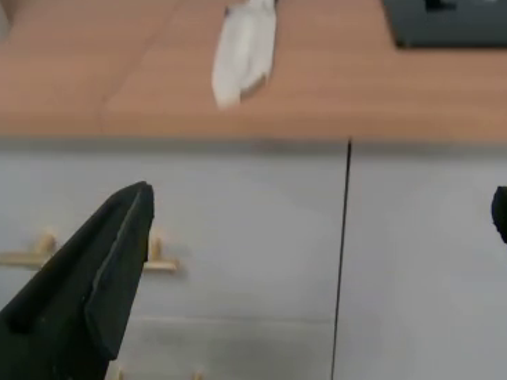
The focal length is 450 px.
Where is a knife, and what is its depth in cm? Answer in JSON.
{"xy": [245, 44], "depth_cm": 29.9}
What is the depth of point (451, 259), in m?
0.377
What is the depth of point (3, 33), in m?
0.359
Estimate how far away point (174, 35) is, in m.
0.342
